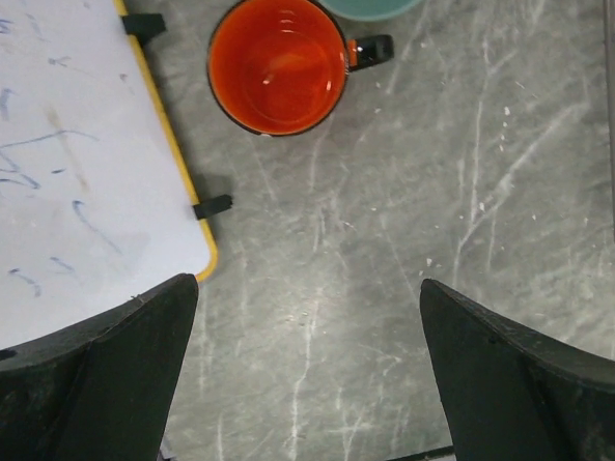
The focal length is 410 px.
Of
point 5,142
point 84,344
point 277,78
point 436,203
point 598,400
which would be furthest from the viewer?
point 436,203

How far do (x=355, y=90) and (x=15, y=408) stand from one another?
12.65 inches

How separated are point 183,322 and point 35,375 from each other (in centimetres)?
7.4

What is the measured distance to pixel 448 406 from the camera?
125 mm

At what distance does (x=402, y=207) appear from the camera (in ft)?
1.184

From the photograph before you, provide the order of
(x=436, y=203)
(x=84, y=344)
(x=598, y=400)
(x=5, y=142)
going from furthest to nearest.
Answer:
(x=436, y=203) → (x=5, y=142) → (x=84, y=344) → (x=598, y=400)

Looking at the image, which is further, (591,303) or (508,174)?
(591,303)

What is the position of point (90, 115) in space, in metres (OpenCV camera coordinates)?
(-0.158, -0.084, 0.294)

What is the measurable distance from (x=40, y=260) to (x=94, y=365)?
0.243 metres

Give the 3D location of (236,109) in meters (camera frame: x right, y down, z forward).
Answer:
(-0.049, -0.084, 0.280)

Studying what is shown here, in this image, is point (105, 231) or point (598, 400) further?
point (105, 231)

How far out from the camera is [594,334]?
1.274ft

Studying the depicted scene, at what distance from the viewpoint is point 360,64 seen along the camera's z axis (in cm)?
26.7

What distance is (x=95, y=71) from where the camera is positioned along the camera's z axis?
29.5 cm

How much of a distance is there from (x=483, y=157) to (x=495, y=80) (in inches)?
2.50

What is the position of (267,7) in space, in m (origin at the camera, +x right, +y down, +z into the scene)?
(-0.026, -0.142, 0.258)

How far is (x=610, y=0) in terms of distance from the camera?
314 mm

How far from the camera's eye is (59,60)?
28.2cm

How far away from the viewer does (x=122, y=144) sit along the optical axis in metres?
0.306

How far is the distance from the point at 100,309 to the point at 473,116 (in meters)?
0.334

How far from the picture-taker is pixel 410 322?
1.278ft

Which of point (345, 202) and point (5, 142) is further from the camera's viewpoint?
point (345, 202)
